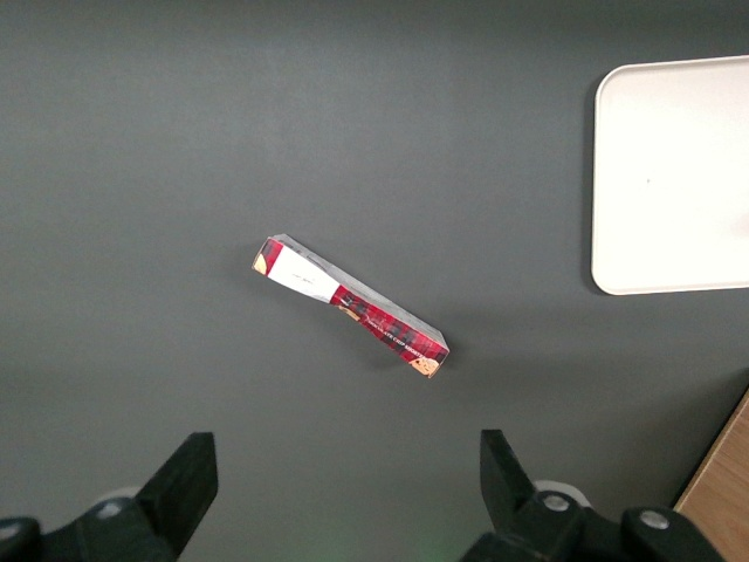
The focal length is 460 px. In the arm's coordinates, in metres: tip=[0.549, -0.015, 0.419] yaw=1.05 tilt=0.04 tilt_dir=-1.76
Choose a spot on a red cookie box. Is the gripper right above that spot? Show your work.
Red cookie box: at (350, 308)
Where the gripper would land: (378, 269)
Gap right in the picture ≈ -0.028 m
Gap up in the picture ≈ -0.030 m
Picture right, in the arm's axes = (cos(yaw), sin(yaw)) = (cos(1.05), sin(1.05)) = (0.498, 0.867)
Picture up, in the arm's axes = (-sin(yaw), cos(yaw)) = (-0.867, 0.498)
Move = gap right · picture right + gap up · picture up = -0.028 · (0.498, 0.867) + (-0.030) · (-0.867, 0.498) = (0.012, -0.039) m
Target = tip + move = (0.549, -0.015) + (0.012, -0.039) = (0.561, -0.054) m
Length of the move = √(0.012² + (-0.039)²) = 0.041 m
Lined up (within 0.02 m)? 0.041 ≥ 0.02, so no
